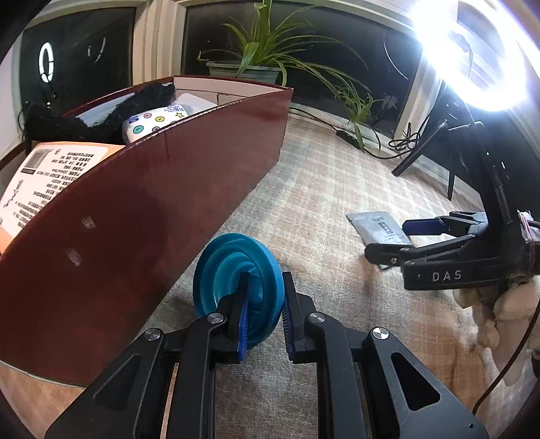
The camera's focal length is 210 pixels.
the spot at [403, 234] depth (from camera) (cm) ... 20.5
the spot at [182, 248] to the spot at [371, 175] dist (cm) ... 30.3
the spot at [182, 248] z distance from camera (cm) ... 12.9
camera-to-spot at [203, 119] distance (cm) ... 9.5
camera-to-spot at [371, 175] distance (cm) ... 30.4
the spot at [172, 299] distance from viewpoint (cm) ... 12.7
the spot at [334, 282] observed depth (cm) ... 15.7
